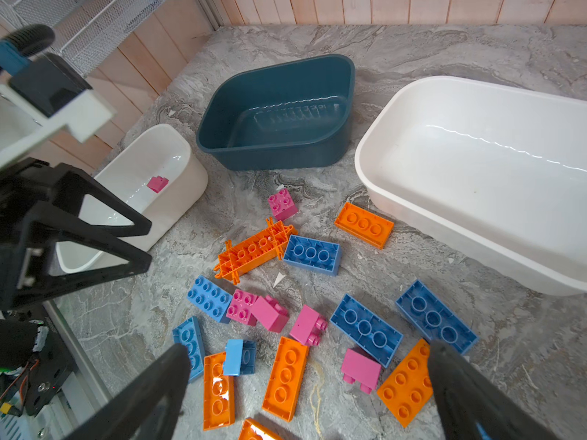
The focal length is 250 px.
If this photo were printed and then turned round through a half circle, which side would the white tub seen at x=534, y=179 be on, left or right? left
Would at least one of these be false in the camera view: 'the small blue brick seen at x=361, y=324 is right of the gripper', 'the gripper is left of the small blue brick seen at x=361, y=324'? no
